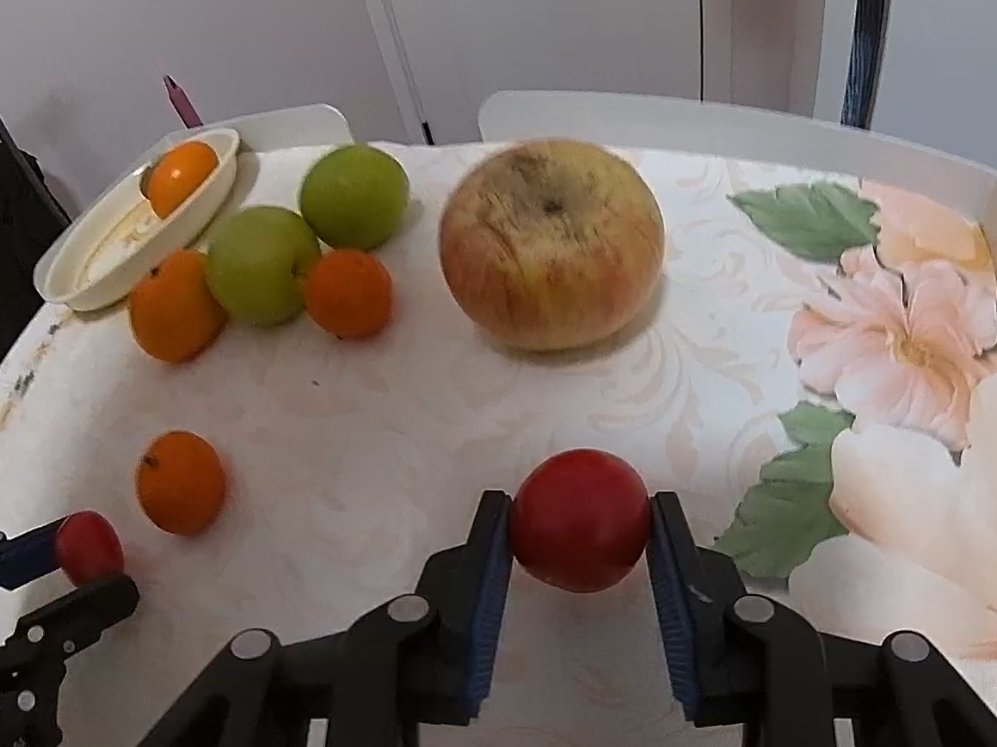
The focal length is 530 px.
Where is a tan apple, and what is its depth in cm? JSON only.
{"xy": [552, 237], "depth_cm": 13.9}
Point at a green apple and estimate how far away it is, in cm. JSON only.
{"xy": [261, 256], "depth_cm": 18.2}
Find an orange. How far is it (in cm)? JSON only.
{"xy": [175, 315], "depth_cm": 18.5}
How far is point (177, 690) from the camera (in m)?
0.11
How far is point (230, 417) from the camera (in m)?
0.18
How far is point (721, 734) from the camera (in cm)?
10.3
